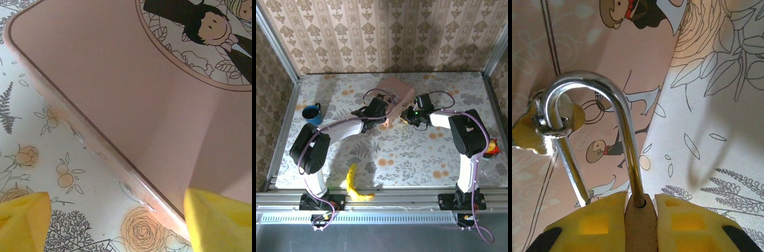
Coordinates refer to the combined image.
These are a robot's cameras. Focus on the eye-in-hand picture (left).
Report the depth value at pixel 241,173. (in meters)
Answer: Approximately 0.102 meters.
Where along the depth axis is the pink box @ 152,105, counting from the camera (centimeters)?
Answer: Roughly 10.5 centimeters from the viewpoint.
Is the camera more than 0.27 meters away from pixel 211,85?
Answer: Nope
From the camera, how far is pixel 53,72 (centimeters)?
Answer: It's roughly 10.1 centimeters from the lens.
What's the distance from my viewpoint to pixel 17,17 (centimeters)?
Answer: Somewhere near 10.7 centimeters.
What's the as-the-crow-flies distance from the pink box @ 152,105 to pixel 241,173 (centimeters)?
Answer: About 5.4 centimeters apart.
